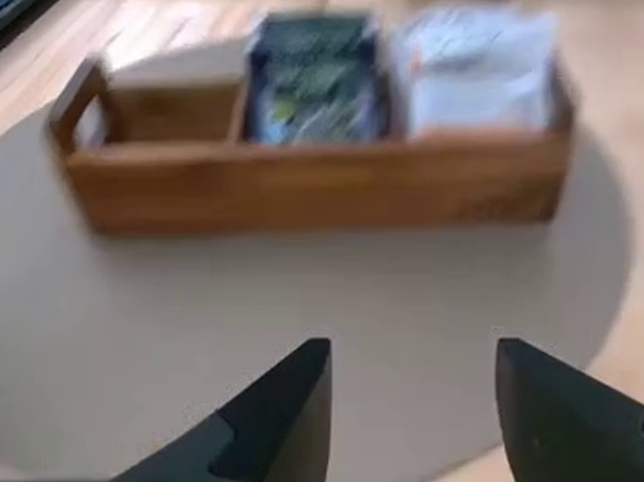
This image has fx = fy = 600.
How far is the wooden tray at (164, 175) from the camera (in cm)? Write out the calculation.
Physical size: about 23.7 cm
Edge pixels: (54, 145), (566, 171)
Size in pixels = sqrt((566 - 54)^2 + (171 - 145)^2) = 513 px
Depth = focal length * physical size / size in pixels = 600 * 23.7 / 513 = 27.7 cm
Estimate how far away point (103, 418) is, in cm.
23.0
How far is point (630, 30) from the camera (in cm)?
45.7
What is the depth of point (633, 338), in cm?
25.2
